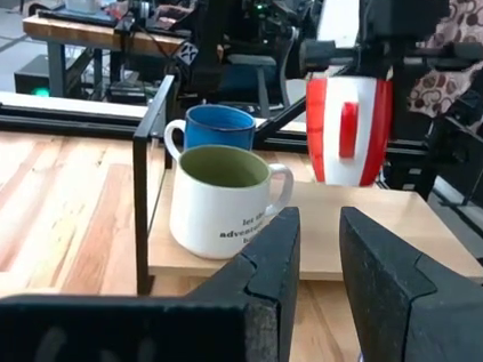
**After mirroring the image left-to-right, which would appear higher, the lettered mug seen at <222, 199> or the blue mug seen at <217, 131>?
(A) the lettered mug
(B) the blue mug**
(B) the blue mug

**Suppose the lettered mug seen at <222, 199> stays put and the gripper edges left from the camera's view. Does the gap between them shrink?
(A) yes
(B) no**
(A) yes

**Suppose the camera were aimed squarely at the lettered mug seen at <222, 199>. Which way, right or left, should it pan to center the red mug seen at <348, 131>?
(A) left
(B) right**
(B) right

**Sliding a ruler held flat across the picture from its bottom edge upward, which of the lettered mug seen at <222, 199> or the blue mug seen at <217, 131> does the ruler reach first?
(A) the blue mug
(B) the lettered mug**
(B) the lettered mug

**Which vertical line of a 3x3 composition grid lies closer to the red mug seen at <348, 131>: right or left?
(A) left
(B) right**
(B) right

